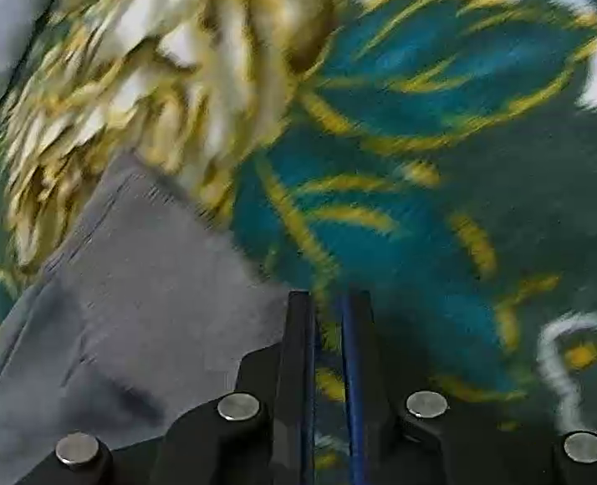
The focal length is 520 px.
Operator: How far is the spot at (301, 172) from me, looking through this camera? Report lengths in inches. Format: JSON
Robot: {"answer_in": 6.4}
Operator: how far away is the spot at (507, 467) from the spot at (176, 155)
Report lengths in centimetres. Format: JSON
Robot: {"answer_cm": 16.6}
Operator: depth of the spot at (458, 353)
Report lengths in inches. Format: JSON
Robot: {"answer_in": 5.0}
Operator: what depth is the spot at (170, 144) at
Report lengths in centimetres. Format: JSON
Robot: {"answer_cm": 20.1}
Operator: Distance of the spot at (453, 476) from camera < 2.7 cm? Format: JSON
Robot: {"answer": false}
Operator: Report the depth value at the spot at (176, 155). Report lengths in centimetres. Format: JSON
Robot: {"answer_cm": 19.7}
